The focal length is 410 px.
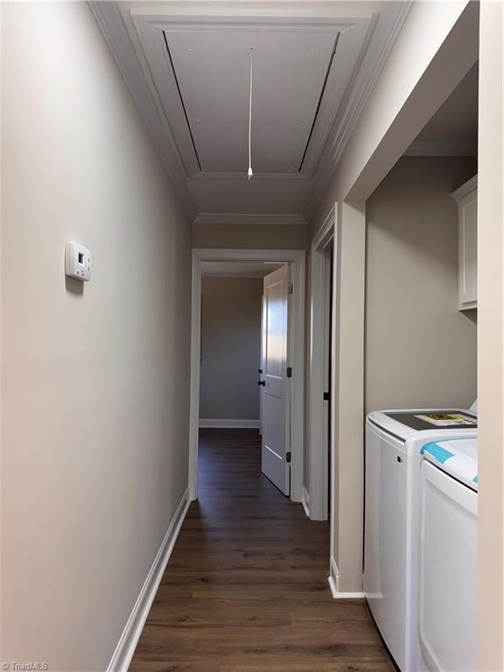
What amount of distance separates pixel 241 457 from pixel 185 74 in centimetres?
396

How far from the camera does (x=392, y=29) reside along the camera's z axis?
1328 millimetres

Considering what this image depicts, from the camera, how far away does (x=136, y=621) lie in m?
1.80

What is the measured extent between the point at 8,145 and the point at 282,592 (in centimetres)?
229

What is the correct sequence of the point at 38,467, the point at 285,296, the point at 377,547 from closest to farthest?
the point at 38,467
the point at 377,547
the point at 285,296

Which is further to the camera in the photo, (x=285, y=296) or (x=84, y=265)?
(x=285, y=296)

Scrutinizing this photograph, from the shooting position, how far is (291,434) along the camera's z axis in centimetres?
348

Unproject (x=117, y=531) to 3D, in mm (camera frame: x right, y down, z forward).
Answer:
(-511, 744, 1561)

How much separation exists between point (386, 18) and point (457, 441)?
1430 mm

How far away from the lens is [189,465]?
11.1ft

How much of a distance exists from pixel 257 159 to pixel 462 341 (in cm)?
155

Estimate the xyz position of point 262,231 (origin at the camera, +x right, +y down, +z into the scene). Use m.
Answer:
(0.09, -0.89, 3.49)

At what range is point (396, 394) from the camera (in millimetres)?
2178

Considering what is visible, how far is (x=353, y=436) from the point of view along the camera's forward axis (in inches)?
84.1

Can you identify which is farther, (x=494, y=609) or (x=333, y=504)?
(x=333, y=504)

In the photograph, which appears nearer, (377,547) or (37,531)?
(37,531)

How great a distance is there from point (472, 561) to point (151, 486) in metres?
1.49

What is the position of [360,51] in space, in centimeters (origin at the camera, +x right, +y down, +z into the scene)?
(39, -103, 148)

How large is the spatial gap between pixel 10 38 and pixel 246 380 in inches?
227

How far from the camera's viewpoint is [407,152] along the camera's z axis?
2203 mm

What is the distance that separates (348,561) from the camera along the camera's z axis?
2133 mm

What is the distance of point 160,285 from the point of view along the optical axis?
2281mm

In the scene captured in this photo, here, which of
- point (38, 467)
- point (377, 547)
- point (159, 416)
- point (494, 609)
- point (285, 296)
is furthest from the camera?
point (285, 296)
